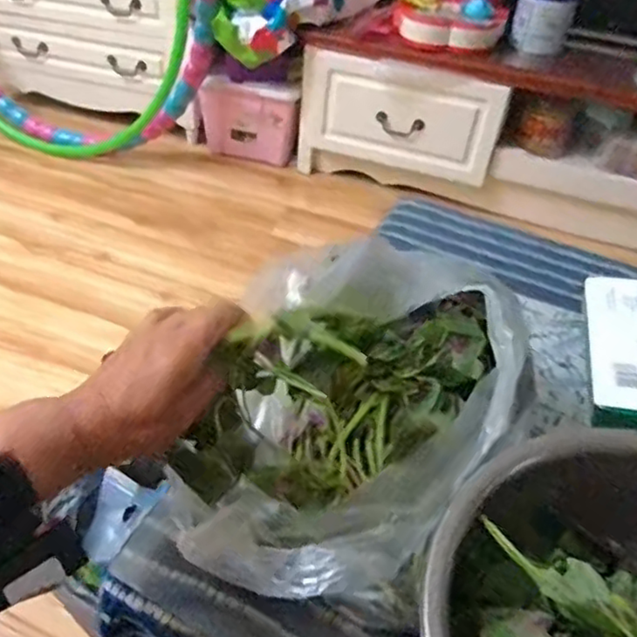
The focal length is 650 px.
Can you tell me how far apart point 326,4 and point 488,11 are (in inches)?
14.85

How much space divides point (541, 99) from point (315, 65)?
566 millimetres

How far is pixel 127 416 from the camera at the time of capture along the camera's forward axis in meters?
0.36

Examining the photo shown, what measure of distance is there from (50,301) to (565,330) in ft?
3.98

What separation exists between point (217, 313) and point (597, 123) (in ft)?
4.96

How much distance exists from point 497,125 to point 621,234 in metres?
0.43

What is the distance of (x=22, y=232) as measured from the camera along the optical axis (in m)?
1.66

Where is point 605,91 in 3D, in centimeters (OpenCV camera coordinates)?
(67.3, -53.6, 157.0)

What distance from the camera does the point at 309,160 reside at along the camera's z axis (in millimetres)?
1872

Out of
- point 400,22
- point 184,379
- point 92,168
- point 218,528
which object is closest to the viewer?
point 184,379

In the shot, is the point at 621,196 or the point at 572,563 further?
the point at 621,196

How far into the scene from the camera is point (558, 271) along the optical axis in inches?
31.56

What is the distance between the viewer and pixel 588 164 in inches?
65.79

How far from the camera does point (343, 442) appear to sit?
53.5 centimetres

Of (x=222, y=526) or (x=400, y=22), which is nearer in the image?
(x=222, y=526)

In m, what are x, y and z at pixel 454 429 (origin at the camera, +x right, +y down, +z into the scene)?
(0.095, 0.078, 0.465)

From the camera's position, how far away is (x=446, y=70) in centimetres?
158.5

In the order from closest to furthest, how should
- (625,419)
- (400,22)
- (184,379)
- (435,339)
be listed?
(184,379) → (625,419) → (435,339) → (400,22)

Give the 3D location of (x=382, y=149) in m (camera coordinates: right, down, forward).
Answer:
(0.173, -0.460, 1.777)

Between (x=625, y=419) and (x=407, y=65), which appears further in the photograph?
(x=407, y=65)

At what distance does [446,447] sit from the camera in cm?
46.2

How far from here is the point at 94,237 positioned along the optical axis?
5.595ft

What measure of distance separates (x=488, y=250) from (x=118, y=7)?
4.826 ft
